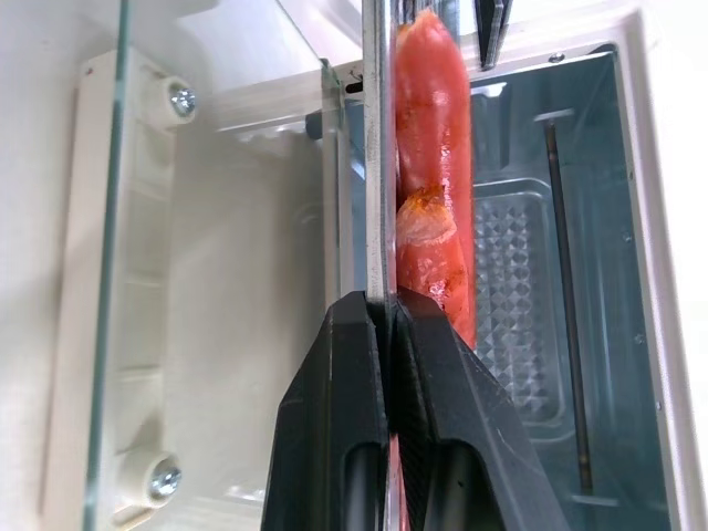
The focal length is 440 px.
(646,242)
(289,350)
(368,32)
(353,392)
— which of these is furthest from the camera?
(289,350)

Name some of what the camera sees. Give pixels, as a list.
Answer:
- lowered glass door (209, 299)

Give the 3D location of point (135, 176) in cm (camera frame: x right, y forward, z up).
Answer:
(-8.3, 16.9, 3.5)

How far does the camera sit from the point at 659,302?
0.189m

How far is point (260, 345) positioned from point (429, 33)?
0.631 ft

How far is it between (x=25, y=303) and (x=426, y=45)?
0.449 ft

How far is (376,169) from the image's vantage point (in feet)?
0.296

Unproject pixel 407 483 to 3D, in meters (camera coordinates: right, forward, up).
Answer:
(0.009, 0.067, -0.034)

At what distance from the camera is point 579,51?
0.218m

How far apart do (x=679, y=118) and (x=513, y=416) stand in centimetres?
20.0

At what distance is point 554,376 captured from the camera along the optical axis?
0.323 meters

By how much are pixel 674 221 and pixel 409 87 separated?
15.7 centimetres

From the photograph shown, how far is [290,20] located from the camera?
1.111ft

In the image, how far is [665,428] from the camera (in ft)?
0.615

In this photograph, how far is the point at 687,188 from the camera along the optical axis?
0.188m

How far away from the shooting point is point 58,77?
0.148m

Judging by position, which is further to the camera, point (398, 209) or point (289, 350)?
point (289, 350)

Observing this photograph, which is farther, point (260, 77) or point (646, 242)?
point (260, 77)
